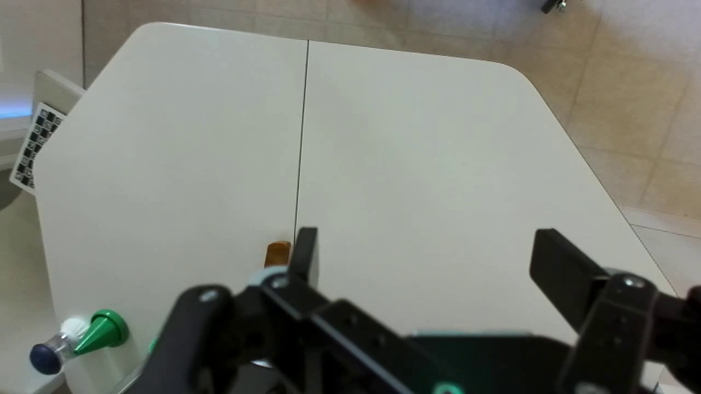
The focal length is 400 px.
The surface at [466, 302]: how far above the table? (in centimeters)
Approx. 0.0cm.

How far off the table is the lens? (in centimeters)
Approx. 45.2cm.

